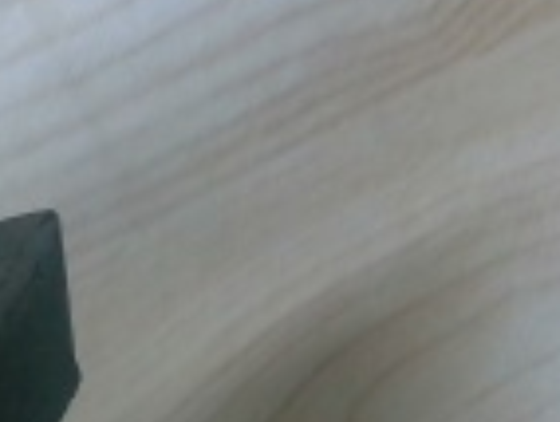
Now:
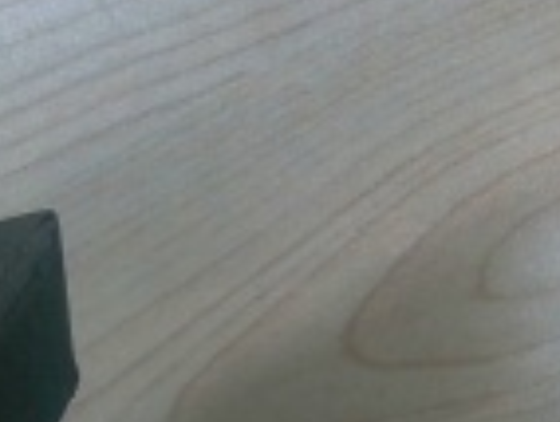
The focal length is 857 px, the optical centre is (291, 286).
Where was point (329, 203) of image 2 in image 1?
[204, 368]
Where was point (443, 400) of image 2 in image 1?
out of view
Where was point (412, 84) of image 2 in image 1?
[274, 254]
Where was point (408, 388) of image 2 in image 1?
out of view
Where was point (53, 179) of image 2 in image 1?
out of view
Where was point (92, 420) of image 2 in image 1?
out of view
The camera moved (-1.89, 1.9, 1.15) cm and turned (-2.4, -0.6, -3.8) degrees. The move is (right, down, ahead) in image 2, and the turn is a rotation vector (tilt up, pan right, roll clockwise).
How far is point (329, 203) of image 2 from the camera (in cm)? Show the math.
Match in image 1: (204, 368)
Lens distortion: small
Without the rotation = (204, 368) rotated by (2.4, 0.6, 3.8) degrees = (209, 326)
Disparity in y = 326 - 203 = 123 px
Pixels from centre = 326 - 286 = 40 px
Depth = (focal length · move down - pixels from centre · move ahead) / disparity = (857 · 1.9 - 40 · 1.15) / 123 = (1628.3 - 46) / 123 = 1582.3 / 123 = 12.9 cm
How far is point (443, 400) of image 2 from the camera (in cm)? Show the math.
Match in image 1: out of view, so can't triangulate
Estimated depth ≈ 12.7 cm
